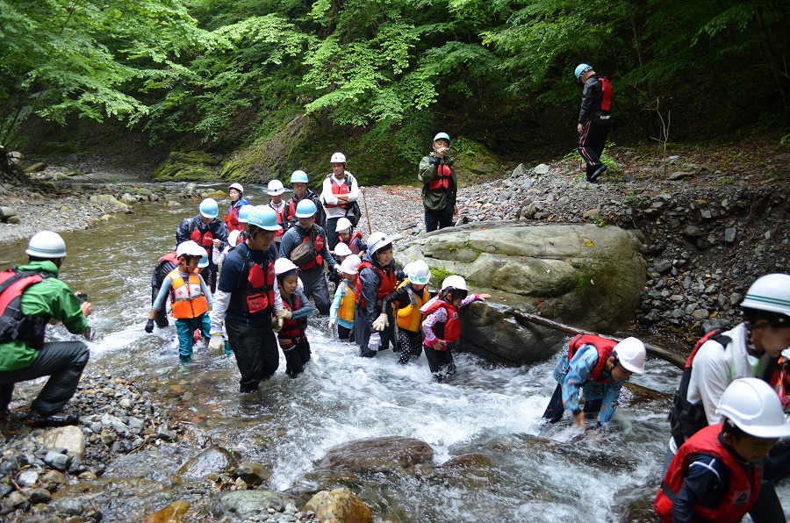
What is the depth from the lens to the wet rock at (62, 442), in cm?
436.7
